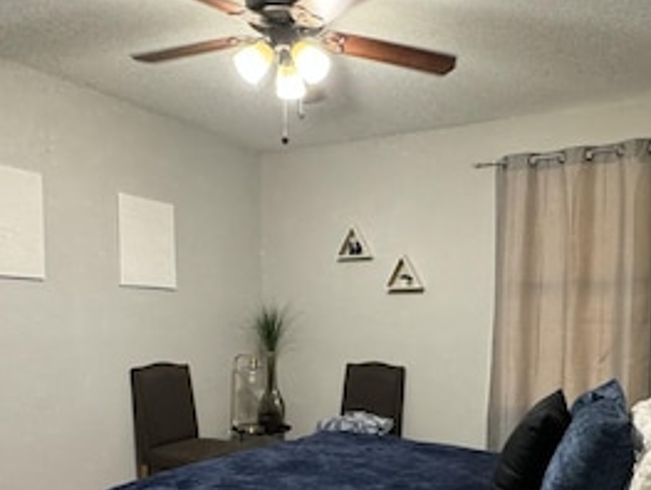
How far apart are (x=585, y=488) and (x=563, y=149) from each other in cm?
270

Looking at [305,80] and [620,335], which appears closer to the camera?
[305,80]

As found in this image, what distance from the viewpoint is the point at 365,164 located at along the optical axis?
454 cm

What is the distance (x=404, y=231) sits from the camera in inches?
169

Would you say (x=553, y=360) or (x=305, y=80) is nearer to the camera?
(x=305, y=80)

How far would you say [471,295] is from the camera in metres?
3.98

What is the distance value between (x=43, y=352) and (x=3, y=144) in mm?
1066

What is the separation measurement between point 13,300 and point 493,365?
109 inches

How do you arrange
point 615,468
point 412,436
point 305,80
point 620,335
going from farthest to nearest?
point 412,436
point 620,335
point 305,80
point 615,468

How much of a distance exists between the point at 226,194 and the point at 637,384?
3.09 m

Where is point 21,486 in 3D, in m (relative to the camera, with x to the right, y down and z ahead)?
(-1.60, 1.31, 3.18)

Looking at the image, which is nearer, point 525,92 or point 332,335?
point 525,92

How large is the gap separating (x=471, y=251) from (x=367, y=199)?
88cm

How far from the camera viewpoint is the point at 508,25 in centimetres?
284

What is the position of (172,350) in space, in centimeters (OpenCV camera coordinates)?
(-101, 76, 413)

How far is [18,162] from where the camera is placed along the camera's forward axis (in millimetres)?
3423

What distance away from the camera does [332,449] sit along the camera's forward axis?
2.90 m

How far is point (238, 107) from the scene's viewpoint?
13.2 feet

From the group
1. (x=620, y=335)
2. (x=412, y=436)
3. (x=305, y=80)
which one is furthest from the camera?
(x=412, y=436)

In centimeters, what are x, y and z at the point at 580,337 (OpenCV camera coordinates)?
(156, 58, 351)

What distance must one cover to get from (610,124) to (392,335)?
1899 mm

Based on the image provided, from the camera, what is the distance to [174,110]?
415 centimetres

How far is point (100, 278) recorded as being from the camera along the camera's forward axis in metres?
3.73
